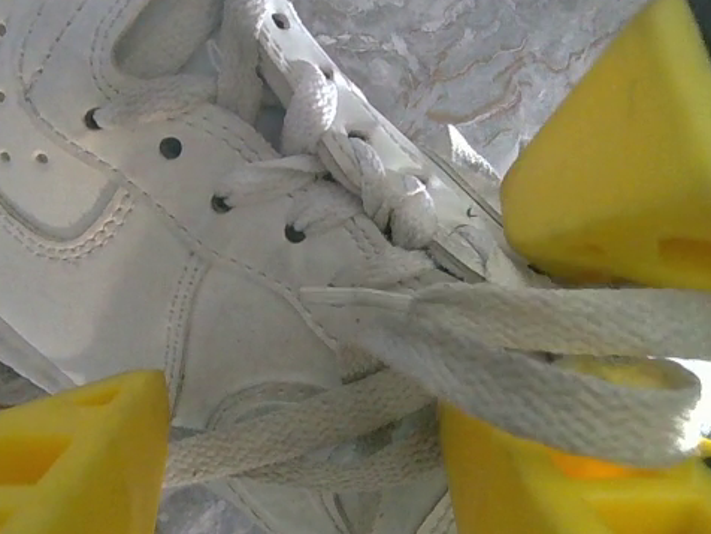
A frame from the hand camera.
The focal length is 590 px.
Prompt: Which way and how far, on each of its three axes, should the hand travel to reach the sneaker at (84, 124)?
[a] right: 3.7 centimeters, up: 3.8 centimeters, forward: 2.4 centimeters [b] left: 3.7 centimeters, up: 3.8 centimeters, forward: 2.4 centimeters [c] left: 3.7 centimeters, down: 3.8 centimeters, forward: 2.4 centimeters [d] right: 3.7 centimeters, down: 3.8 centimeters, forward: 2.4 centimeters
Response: [b]

